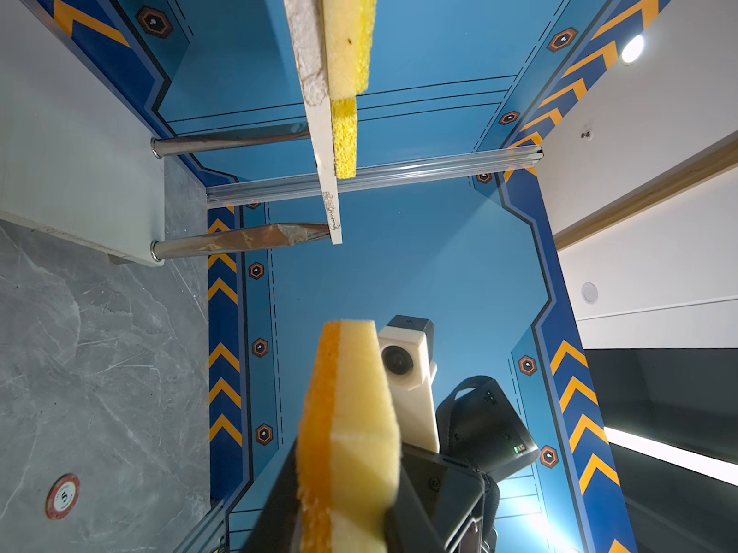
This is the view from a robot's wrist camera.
Q1. Ranking pixel (286, 190) and pixel (512, 33) by distance from the camera, which comes out farther?
A1. Pixel (286, 190).

Q2. I want to know how far pixel (260, 273) is from the camera. (Unit: millimeters)
A2. 837 millimetres.

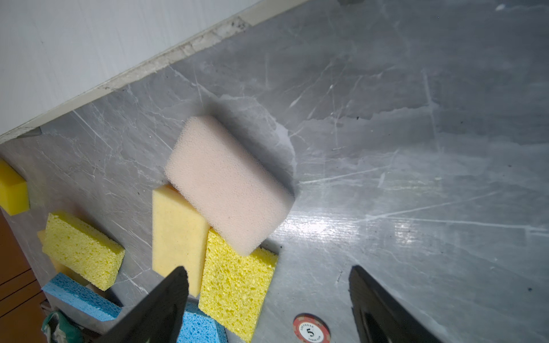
Q3. I want to know how far pixel (205, 157) is from the camera. (Unit: millimeters)
A3. 166 millimetres.

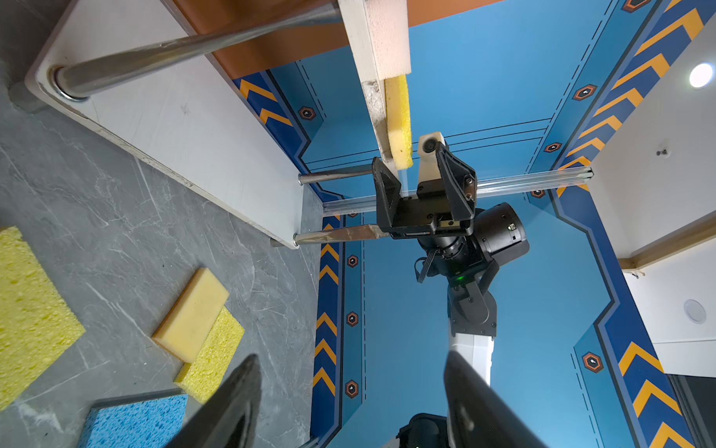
Q4. I want to know how far pixel (608, 260) is from the camera. (Unit: millimeters)
A4. 803 millimetres.

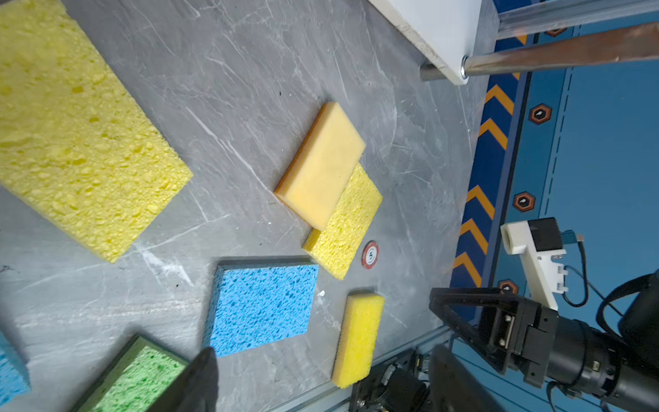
Q5. I want to know how far pixel (119, 195) is from the camera. (Unit: millimeters)
A5. 179 millimetres.

